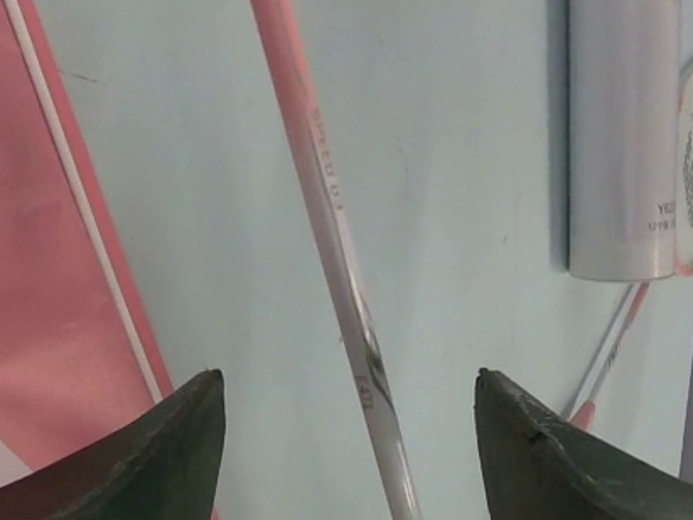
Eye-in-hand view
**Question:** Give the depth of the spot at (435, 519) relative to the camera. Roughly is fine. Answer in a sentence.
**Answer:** The range from the camera to the spot at (435, 519) is 344 mm.

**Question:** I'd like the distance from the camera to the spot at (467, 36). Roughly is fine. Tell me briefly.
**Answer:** The depth at the spot at (467, 36) is 343 mm.

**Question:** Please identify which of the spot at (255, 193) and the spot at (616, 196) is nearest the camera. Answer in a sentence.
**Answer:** Depth-wise, of the spot at (255, 193) and the spot at (616, 196), the nearer is the spot at (255, 193).

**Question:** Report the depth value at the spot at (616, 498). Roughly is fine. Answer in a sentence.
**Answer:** The range from the camera to the spot at (616, 498) is 77 mm.

